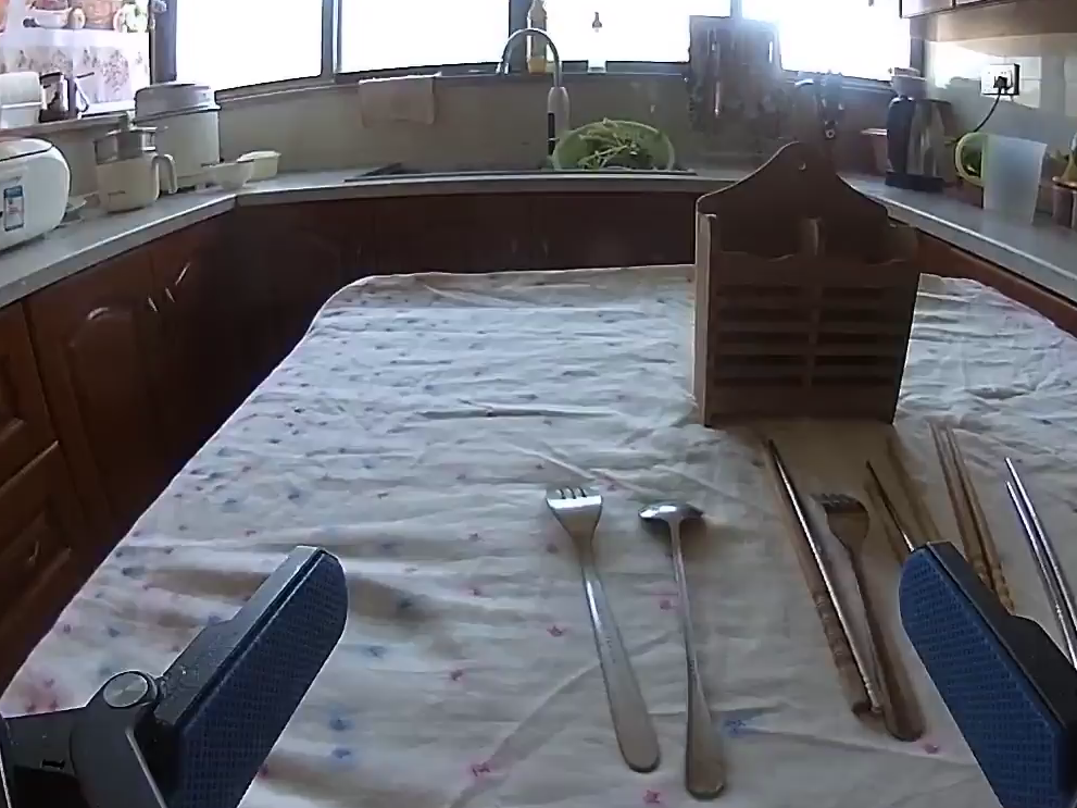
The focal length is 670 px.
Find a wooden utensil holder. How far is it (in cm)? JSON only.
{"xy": [804, 276], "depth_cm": 41.3}
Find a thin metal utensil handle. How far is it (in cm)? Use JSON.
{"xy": [636, 733], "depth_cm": 21.3}
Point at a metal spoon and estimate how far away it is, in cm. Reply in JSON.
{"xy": [702, 777], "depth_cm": 19.4}
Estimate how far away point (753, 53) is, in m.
1.667
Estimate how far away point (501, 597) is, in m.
0.282
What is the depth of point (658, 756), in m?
0.204
